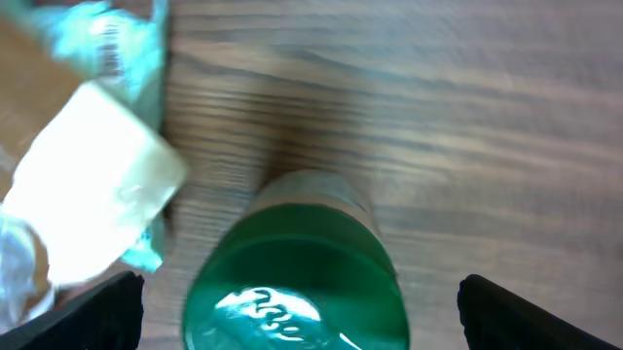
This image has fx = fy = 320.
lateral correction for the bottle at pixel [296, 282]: 0.1 in left.
